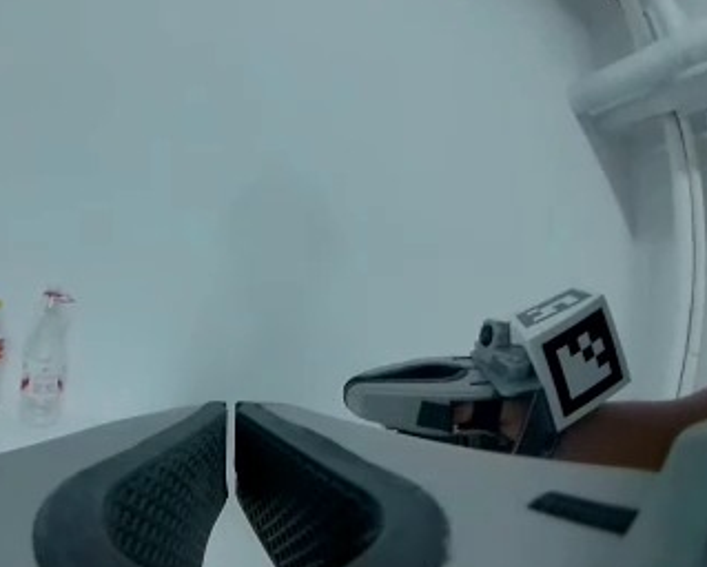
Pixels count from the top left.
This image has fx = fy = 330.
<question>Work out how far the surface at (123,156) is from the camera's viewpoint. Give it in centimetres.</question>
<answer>57.9 centimetres</answer>
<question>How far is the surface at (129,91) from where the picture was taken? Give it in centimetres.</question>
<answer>57.6 centimetres</answer>
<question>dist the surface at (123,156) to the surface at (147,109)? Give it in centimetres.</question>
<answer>13.1 centimetres</answer>
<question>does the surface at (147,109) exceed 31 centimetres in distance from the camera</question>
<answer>yes</answer>
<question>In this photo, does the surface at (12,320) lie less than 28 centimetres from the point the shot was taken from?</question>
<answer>no</answer>
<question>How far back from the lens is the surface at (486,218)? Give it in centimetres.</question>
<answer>102.1 centimetres</answer>
